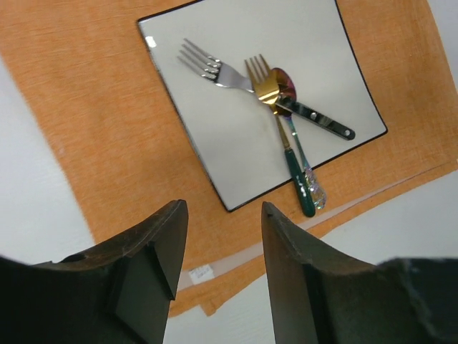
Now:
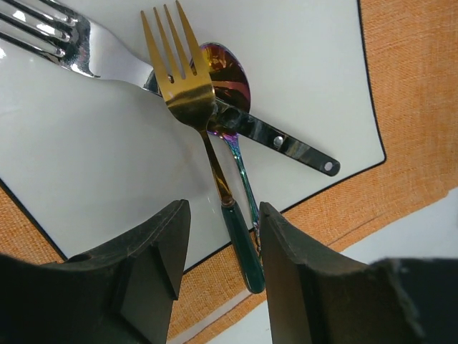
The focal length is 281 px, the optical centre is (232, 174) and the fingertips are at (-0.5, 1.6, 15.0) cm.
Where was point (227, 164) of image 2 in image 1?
[286, 129]
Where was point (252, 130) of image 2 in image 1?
[298, 109]
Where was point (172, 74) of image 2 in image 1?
[259, 81]
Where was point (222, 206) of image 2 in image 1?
[284, 150]
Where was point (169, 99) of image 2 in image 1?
[259, 90]
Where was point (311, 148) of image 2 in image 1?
[334, 121]
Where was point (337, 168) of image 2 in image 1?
[353, 135]
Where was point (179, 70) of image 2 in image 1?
[262, 79]
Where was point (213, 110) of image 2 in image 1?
[278, 98]
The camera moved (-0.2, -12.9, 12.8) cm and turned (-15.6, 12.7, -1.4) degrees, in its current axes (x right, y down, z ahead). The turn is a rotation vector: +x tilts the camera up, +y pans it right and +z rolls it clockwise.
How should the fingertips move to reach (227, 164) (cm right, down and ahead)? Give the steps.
In image 1: (286, 129)
Lens distortion: small
Corrected for the turn = (286, 129) rotated by (15.6, -12.7, 1.4) degrees = (227, 47)
Shift in y = 47 - 164 = -117 px
Pixels from centre = 47 - 174 = -127 px
Depth = (focal length * move down - pixels from centre * move ahead) / shift = (281 * (-12.9) - (-127) * 12.8) / (-117) = (-3624.9 - (-1625.6)) / (-117) = -1999.3 / (-117) = 17.1 cm
Right of the camera = (x - centre x) * depth / focal length = (227 - 232) * 17.1 / 281 = -0.3 cm
Down from the camera = (y - centre y) * depth / focal length = (164 - 174) * 17.1 / 281 = -0.6 cm
From the fingertips = (right, down, depth) - fingertips = (-0.3, -0.6, 17.1) - (-0.5, 1.6, 15.0) = (0.2, -2.2, 2.1) cm
Between the fingers? no
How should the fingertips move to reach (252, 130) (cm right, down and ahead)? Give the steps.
In image 1: (298, 109)
Lens distortion: small
Corrected for the turn = (298, 109) rotated by (15.6, -12.7, 1.4) degrees = (240, 25)
Shift in y = 25 - 130 = -105 px
Pixels from centre = 25 - 174 = -149 px
Depth = (focal length * move down - pixels from centre * move ahead) / shift = (281 * (-12.9) - (-149) * 12.8) / (-105) = (-3624.9 - (-1907.2)) / (-105) = -1717.7 / (-105) = 16.4 cm
Right of the camera = (x - centre x) * depth / focal length = (252 - 232) * 16.4 / 281 = 1.2 cm
Down from the camera = (y - centre y) * depth / focal length = (130 - 174) * 16.4 / 281 = -2.6 cm
From the fingertips = (right, down, depth) - fingertips = (1.2, -2.6, 16.4) - (-0.5, 1.6, 15.0) = (1.7, -4.2, 1.4) cm
Between the fingers? no
